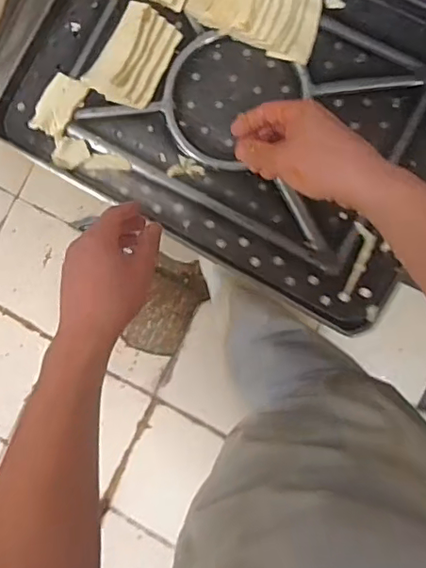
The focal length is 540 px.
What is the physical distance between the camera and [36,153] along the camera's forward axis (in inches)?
28.27

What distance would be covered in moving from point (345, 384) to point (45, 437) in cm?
41.4

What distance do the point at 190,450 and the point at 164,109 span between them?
994 mm

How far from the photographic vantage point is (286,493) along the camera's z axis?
1.768ft

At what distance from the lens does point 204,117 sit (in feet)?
2.29

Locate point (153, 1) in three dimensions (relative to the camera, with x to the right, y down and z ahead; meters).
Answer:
(-0.081, -0.384, 0.665)

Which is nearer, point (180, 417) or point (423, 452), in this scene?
point (423, 452)

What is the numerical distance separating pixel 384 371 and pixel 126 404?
0.68 m

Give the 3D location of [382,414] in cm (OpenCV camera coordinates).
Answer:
(18.9, 13.7, 65.4)

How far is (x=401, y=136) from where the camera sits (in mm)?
673

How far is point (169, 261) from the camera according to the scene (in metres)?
1.46

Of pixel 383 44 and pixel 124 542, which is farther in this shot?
pixel 124 542

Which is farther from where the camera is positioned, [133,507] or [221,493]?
[133,507]

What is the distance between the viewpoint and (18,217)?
148.8 centimetres

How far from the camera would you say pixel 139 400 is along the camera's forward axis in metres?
1.50

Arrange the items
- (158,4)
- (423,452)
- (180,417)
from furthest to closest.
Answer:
1. (180,417)
2. (158,4)
3. (423,452)

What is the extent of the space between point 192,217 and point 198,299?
0.73 metres

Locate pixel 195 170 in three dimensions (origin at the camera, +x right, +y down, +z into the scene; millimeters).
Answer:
(-24, -156, 701)

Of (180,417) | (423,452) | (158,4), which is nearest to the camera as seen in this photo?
(423,452)

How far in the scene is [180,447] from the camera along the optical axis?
57.71 inches

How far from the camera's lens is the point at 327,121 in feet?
1.50

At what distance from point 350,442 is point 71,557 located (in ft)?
1.03

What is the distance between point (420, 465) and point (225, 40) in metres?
0.55
